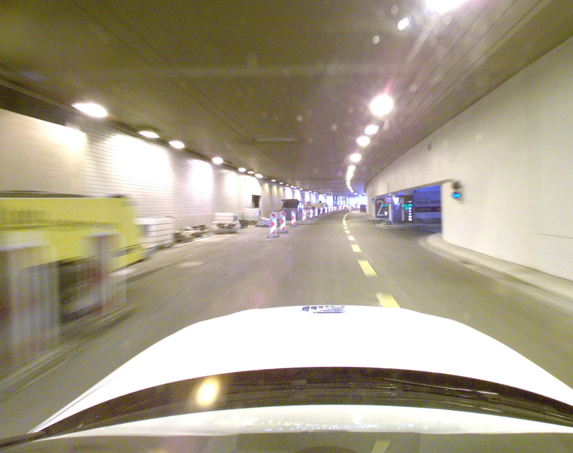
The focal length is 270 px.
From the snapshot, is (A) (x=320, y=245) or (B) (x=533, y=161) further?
(A) (x=320, y=245)

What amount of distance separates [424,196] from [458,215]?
37.0ft

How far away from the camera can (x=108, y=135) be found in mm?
9660

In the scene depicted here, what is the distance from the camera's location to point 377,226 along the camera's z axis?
18.4m

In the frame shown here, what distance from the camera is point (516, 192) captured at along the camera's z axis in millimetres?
5542

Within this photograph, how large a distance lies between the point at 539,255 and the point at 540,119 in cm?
274

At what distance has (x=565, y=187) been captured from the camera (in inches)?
168

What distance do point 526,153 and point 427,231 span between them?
1012 cm

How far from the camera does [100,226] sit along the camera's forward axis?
15.6 feet

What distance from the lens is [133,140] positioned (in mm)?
10797

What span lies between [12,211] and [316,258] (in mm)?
5942

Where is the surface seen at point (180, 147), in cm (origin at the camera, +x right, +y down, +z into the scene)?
(-519, -389, 1383)

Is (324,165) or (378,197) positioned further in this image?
(378,197)

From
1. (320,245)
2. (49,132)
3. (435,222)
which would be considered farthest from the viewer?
(435,222)

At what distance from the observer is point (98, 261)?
389cm

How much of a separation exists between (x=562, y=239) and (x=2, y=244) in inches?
327

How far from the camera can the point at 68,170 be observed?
8298 mm

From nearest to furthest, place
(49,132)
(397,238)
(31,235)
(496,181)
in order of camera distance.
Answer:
1. (31,235)
2. (496,181)
3. (49,132)
4. (397,238)

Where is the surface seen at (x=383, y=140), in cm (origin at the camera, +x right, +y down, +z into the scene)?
(447, -386, 1151)

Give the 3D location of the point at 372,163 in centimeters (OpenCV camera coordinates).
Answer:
(608, -436, 1798)

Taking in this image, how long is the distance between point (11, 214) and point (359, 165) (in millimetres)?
17104

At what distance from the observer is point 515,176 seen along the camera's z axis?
5536 millimetres
